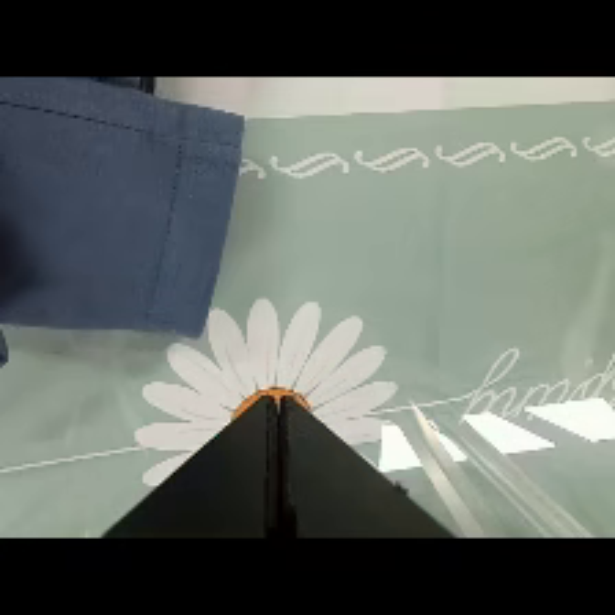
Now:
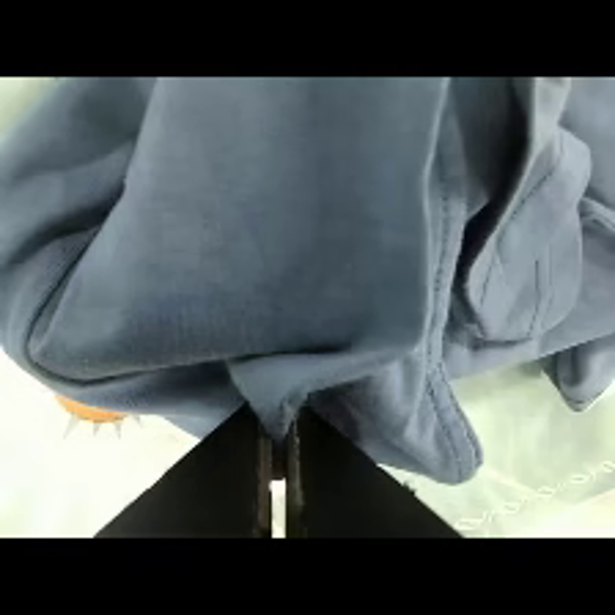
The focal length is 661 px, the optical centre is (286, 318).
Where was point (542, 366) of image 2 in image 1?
out of view
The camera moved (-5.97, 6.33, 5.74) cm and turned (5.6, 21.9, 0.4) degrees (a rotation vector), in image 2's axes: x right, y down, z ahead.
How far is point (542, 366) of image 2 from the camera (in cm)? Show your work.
In image 1: out of view, so can't triangulate
Depth by eye ≈ 34.8 cm
